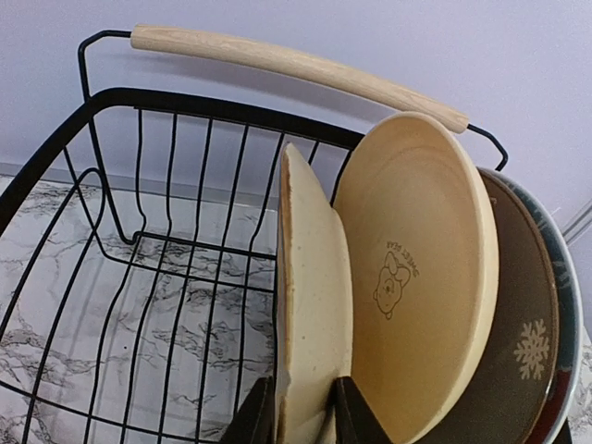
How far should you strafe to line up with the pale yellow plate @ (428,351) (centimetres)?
4.9 centimetres to the right

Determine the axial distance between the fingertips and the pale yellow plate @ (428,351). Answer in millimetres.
18 millimetres

